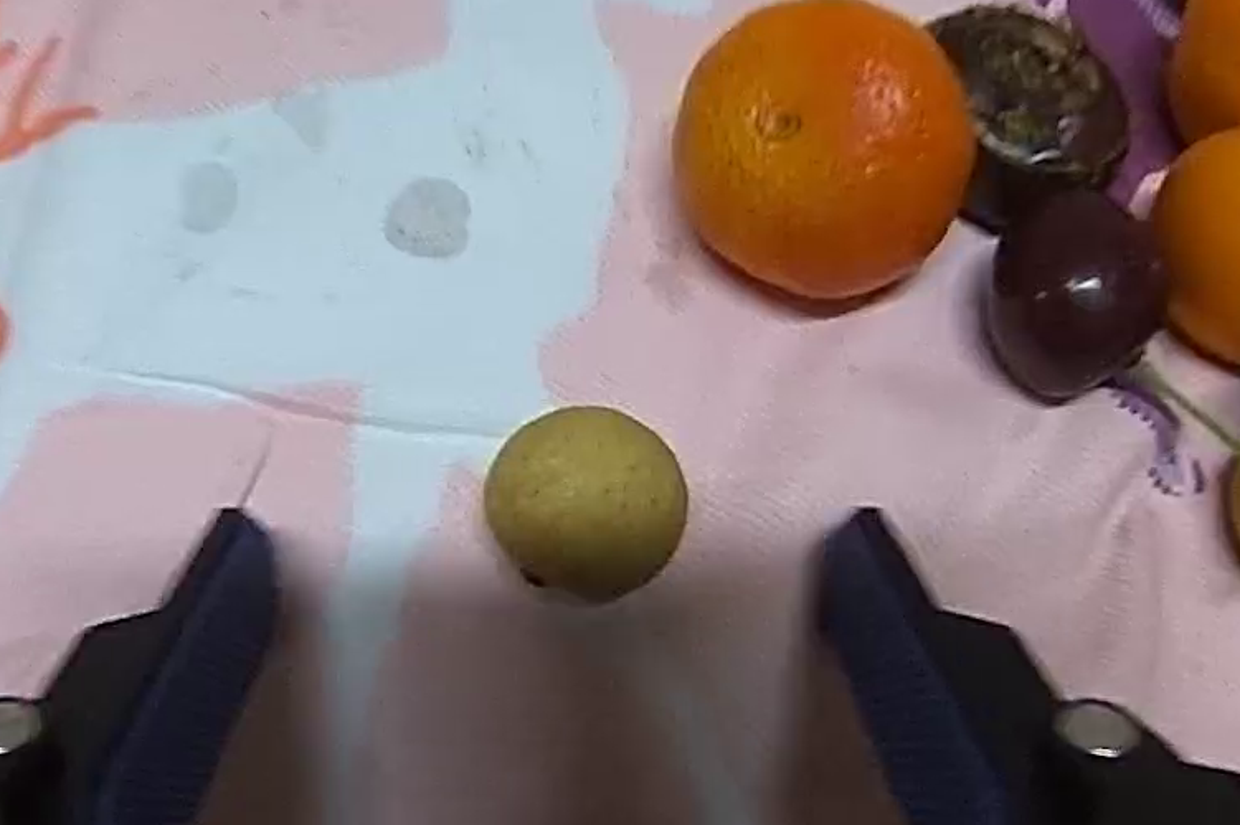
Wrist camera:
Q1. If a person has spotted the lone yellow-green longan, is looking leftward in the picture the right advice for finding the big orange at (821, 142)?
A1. no

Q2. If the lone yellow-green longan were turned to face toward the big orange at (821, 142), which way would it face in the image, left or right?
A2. right

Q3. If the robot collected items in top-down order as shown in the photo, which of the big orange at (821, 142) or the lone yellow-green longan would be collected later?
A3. the lone yellow-green longan

